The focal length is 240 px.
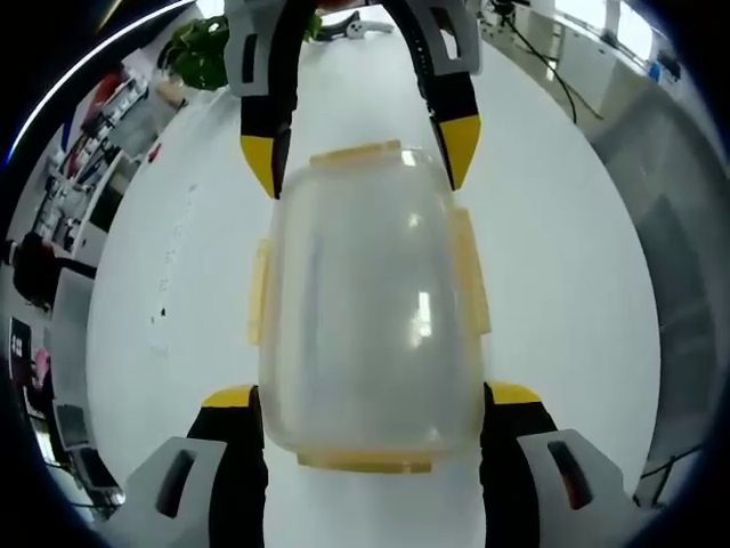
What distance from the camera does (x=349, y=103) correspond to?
11.34 inches

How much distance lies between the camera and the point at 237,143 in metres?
0.320

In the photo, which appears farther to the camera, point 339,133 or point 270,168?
point 339,133

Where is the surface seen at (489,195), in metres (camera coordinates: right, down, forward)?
(0.110, -0.074, 0.196)

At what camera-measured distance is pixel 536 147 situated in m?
0.204

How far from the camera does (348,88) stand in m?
0.308

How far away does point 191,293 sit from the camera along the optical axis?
9.24 inches

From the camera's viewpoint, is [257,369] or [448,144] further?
[257,369]

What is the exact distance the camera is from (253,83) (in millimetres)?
77

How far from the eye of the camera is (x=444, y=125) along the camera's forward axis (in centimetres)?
9.4

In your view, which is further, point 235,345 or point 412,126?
point 412,126

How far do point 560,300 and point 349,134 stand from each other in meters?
0.286

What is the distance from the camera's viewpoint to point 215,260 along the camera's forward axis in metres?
0.240

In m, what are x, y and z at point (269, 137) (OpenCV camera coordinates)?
(-0.053, -0.073, 0.105)

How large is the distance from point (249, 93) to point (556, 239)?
0.249 metres

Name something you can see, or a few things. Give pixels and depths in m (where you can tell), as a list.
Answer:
- green plant (196, 51)
- container (367, 308)
- side latches (469, 270)
- white table (559, 263): 0.163 m

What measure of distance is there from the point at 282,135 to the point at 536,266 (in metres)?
0.207

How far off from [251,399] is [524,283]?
0.644ft
